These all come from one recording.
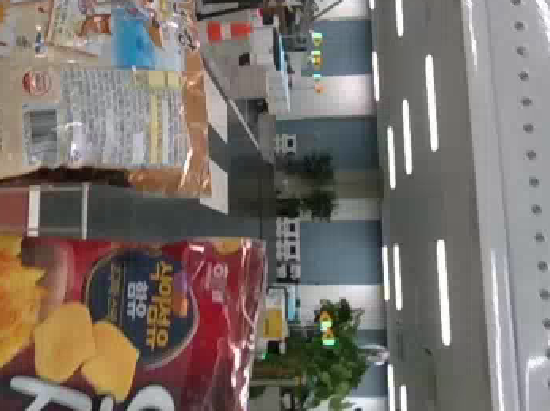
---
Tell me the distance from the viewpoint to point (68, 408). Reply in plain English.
In this image, the depth of point (68, 408) is roughly 0.331 m.

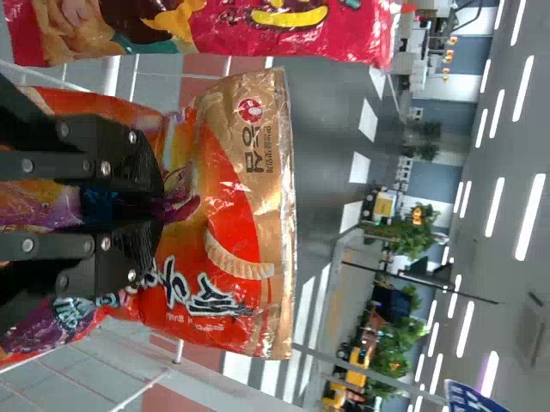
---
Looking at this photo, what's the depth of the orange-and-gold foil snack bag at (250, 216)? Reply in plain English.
The depth of the orange-and-gold foil snack bag at (250, 216) is 0.163 m.

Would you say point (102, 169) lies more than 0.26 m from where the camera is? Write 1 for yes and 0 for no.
0

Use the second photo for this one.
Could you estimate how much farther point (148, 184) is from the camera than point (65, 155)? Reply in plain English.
Along the optical axis, point (148, 184) is offset behind point (65, 155) by 0.046 m.

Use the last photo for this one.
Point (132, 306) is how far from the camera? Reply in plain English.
As far as I can tell, point (132, 306) is 0.171 m from the camera.

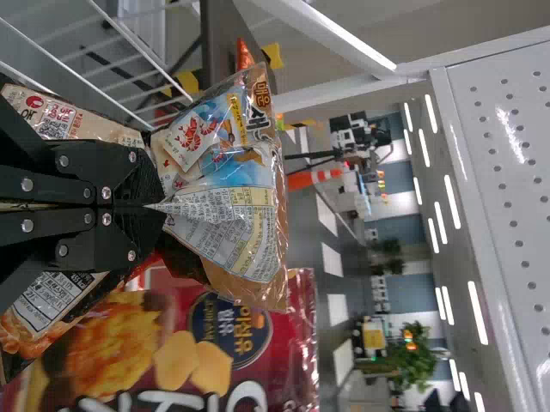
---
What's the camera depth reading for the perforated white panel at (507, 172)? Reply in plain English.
The distance from the camera to the perforated white panel at (507, 172) comes out to 0.304 m.

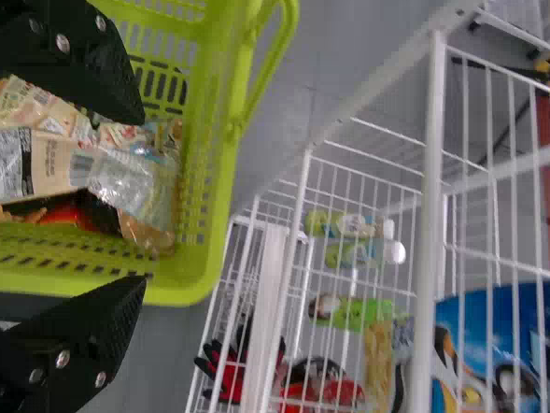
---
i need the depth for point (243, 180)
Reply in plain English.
The estimated depth of point (243, 180) from the camera is 1.220 m.

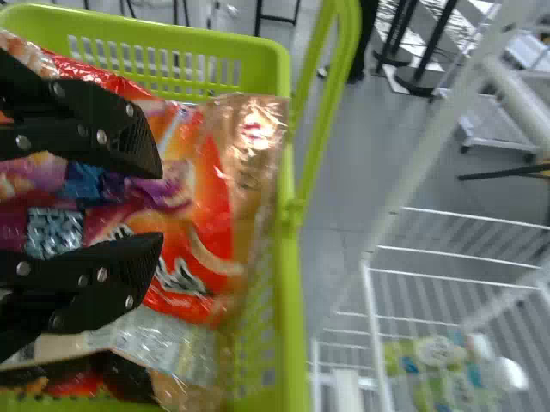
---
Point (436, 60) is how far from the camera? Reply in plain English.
The depth of point (436, 60) is 2.406 m.

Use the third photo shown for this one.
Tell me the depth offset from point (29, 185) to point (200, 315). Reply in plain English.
The camera's distance to point (200, 315) is greater than its distance to point (29, 185) by 0.173 m.

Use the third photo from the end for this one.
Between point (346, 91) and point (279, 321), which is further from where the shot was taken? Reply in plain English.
Between point (279, 321) and point (346, 91), the one lying at greater depth is point (346, 91).

